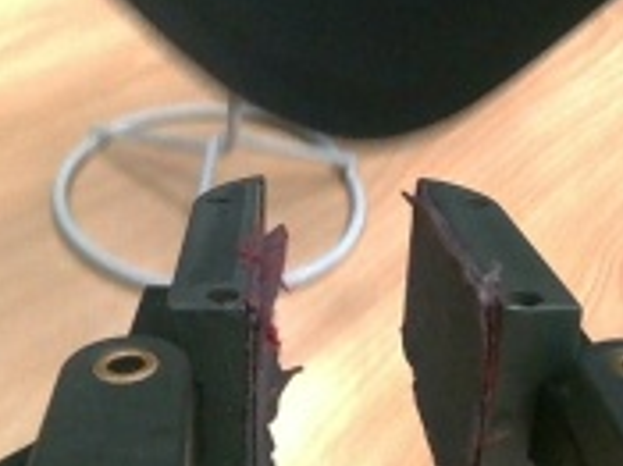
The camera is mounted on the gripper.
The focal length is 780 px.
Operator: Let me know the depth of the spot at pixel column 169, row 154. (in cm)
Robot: about 36.7cm
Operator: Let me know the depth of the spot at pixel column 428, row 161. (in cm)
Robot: about 38.9cm
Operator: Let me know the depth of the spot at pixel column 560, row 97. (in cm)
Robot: about 45.6cm
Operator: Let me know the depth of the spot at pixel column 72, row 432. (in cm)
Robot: about 6.2cm
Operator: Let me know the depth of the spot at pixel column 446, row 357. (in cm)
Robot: about 9.1cm
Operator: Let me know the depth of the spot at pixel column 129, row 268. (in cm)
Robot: about 29.7cm
